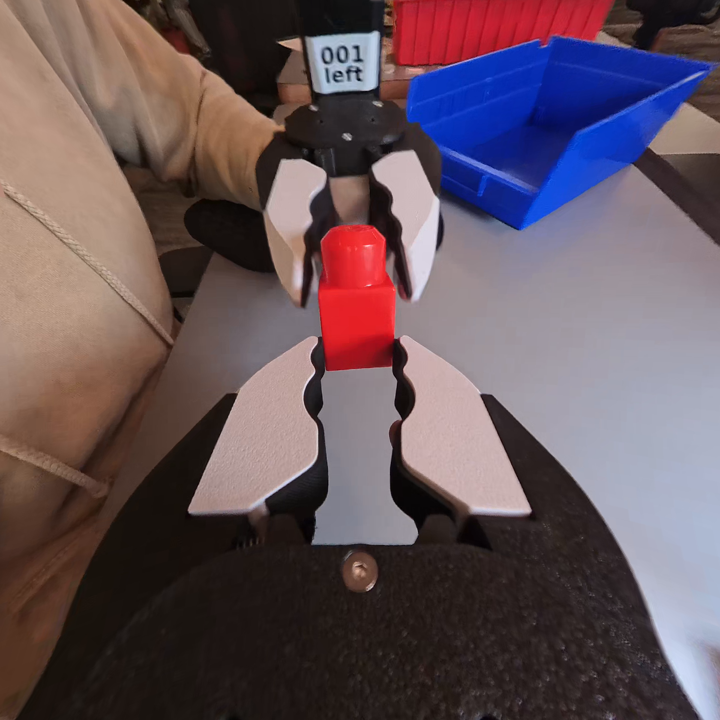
camera depth of point (387,582) (centimetres) = 4.8
lens-to-point (283,176) distance (centimetres) = 16.1
distance from camera to point (25,470) (centimetres) = 15.8
camera range to point (245,1) (centimetres) = 87.1
point (366,257) vs point (290,303) nearer = point (366,257)
